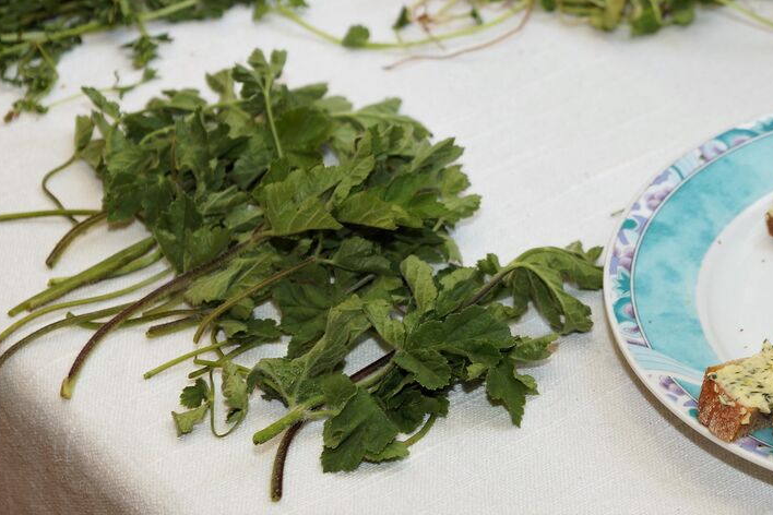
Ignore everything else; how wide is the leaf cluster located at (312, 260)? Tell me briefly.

Just about 22.3 centimetres.

